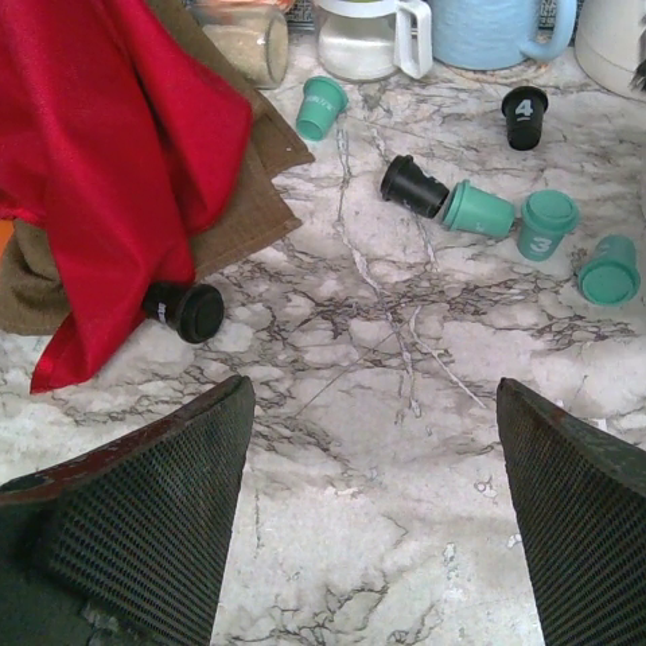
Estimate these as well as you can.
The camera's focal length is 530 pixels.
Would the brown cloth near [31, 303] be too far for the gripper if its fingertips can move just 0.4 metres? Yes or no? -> No
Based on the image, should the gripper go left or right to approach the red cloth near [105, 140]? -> left
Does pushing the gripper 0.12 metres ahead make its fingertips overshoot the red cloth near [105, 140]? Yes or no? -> No
